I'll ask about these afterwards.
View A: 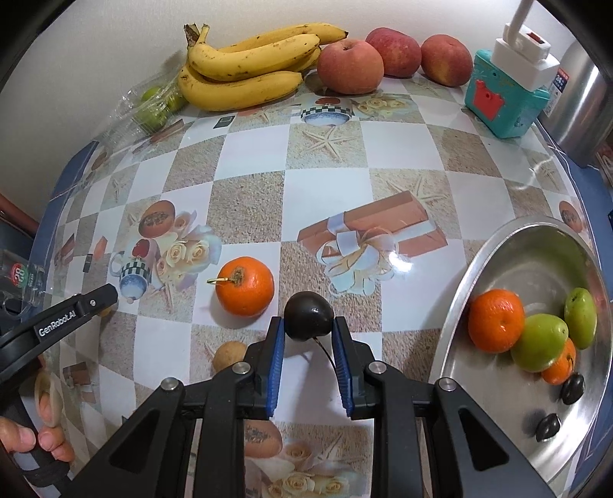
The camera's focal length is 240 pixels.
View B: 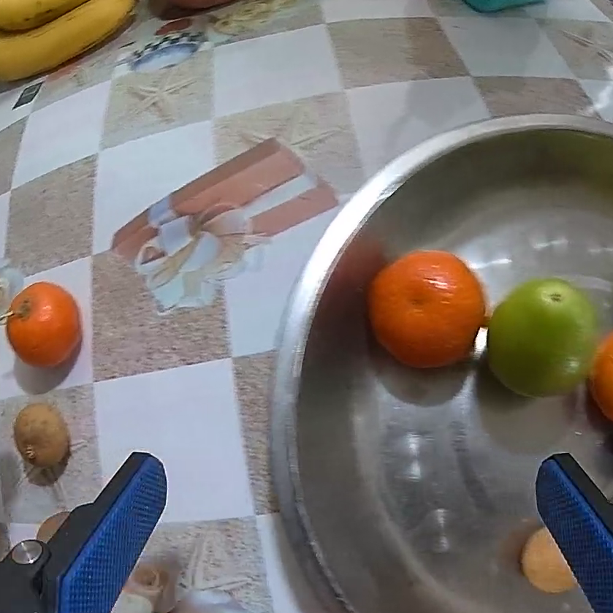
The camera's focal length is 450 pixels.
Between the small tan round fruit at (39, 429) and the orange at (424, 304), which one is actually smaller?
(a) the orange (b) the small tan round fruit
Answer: b
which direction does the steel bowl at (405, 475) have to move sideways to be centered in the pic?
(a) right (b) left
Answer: b
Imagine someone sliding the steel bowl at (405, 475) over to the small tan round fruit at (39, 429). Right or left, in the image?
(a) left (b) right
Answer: a
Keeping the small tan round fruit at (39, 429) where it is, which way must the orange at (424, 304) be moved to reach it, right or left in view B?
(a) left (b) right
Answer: a
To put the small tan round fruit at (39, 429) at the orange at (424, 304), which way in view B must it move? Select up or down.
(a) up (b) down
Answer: a
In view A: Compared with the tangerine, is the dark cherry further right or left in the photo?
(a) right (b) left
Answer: b
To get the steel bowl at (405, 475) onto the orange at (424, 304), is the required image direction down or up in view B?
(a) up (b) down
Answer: a
